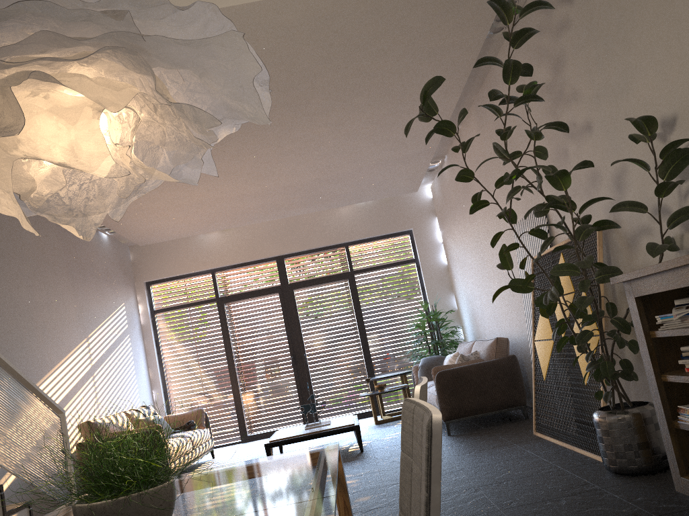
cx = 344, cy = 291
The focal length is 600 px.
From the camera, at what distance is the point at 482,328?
8.41 m

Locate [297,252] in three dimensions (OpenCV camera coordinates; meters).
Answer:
(-0.80, -0.64, 10.01)

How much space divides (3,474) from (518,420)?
5022mm

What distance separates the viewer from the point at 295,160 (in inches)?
278

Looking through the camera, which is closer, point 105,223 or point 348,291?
point 105,223

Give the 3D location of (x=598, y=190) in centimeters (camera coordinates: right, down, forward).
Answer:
(179, -71, 421)

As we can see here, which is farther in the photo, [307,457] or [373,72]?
[373,72]

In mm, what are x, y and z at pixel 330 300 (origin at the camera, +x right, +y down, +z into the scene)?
(-243, 167, 9996)

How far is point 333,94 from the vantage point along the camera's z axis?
5500 mm

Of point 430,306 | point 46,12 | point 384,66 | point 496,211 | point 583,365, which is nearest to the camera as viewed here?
point 46,12

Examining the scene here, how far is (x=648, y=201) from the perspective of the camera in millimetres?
3611

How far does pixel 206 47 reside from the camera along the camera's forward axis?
132 centimetres

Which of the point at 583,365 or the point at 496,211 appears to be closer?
the point at 583,365

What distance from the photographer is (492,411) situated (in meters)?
6.35

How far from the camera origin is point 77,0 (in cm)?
116

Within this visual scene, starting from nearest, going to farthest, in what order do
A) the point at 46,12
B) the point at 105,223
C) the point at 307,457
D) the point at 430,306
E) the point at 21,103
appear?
the point at 46,12, the point at 21,103, the point at 307,457, the point at 105,223, the point at 430,306

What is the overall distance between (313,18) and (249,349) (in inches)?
257

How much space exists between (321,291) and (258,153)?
12.4 ft

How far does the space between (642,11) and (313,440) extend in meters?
6.45

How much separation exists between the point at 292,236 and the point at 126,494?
876cm

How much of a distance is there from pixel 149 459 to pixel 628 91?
347cm

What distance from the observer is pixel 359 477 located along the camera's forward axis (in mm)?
5116

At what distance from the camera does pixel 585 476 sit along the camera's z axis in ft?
12.3
